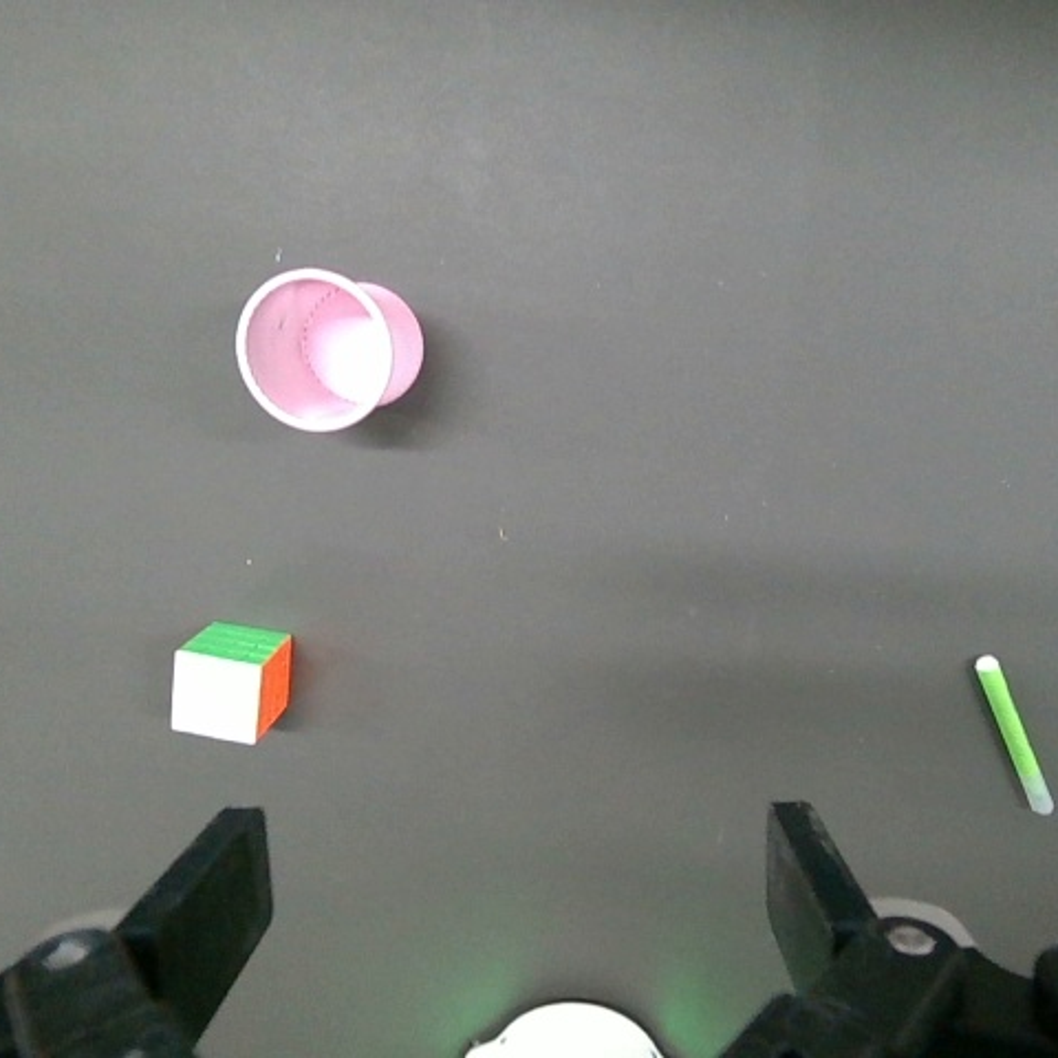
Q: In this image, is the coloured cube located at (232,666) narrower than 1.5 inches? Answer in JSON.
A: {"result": false}
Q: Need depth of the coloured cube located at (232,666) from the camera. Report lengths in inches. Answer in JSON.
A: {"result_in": 22.8}
